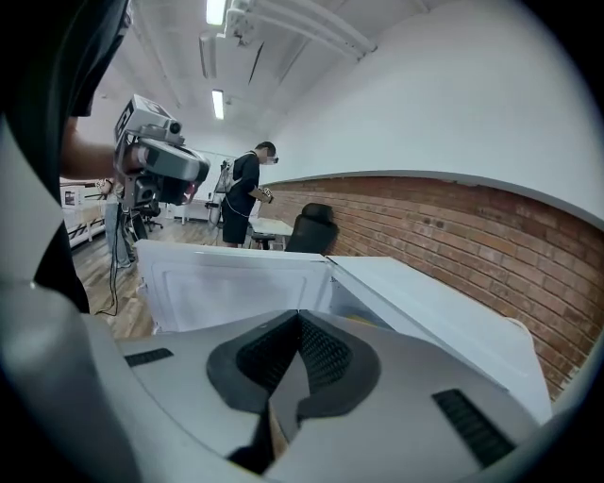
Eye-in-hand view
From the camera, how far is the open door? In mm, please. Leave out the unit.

228

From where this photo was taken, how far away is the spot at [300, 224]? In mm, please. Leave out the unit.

1493

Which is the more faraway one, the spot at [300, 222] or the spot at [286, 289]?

spot at [300, 222]

